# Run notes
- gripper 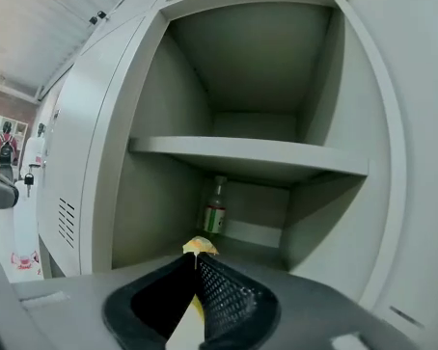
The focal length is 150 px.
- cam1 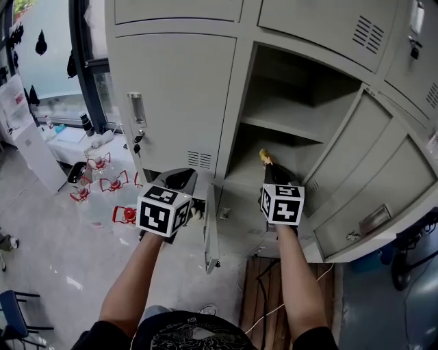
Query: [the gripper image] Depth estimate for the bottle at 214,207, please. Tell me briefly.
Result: The distance from the camera to the bottle at 214,207 is 0.435 m.
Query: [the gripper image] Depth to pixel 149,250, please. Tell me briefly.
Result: From where the picture was taken, pixel 149,250 is about 0.253 m away.
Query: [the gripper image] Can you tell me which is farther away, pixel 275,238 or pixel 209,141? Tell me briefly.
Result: Of pixel 275,238 and pixel 209,141, the one with the larger depth is pixel 275,238.
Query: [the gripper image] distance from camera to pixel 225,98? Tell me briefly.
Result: The estimated depth of pixel 225,98 from the camera is 0.447 m.
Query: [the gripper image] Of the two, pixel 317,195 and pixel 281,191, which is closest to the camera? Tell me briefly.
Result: Comparing pixel 317,195 and pixel 281,191, the smaller distance from the camera belongs to pixel 317,195.
